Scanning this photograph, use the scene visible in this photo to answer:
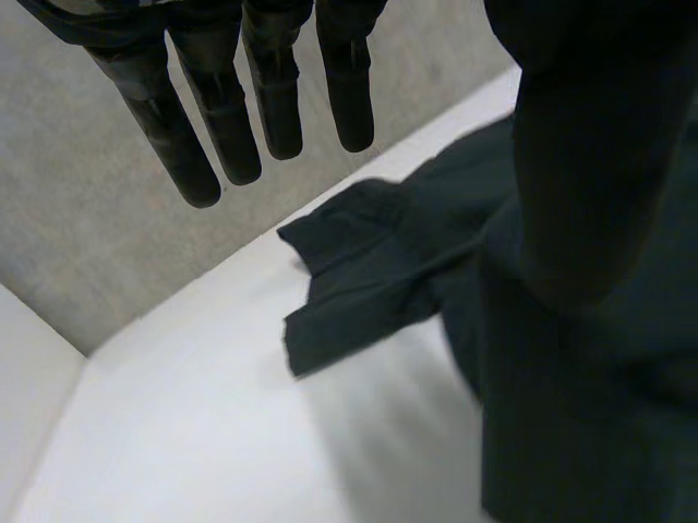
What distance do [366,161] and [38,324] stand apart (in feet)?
1.953

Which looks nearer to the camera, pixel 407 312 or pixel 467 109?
pixel 407 312

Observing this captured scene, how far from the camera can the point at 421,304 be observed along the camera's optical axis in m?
0.340

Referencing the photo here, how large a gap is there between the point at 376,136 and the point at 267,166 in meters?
0.199

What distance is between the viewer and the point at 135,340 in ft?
2.100

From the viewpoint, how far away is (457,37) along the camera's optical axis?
741 mm

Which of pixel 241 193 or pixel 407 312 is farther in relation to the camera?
pixel 241 193

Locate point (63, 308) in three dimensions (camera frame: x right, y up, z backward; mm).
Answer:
(-465, -71, -690)

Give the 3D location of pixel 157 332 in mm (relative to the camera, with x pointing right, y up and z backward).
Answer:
(-278, -98, -616)

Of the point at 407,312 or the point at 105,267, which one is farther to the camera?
the point at 105,267

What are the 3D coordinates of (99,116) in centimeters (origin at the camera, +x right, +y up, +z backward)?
(-36.6, 21.9, -62.1)

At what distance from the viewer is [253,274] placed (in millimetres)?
604

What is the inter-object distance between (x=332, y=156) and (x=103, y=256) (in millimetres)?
410

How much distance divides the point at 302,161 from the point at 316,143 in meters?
0.040

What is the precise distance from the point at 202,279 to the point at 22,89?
0.360 m

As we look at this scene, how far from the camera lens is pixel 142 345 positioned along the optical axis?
608 millimetres

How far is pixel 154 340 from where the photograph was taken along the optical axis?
59.9cm

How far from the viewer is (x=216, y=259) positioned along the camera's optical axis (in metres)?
0.737

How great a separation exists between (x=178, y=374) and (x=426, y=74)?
62.3cm

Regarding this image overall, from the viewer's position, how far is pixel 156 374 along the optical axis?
1.650ft

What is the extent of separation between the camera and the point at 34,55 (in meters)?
0.577
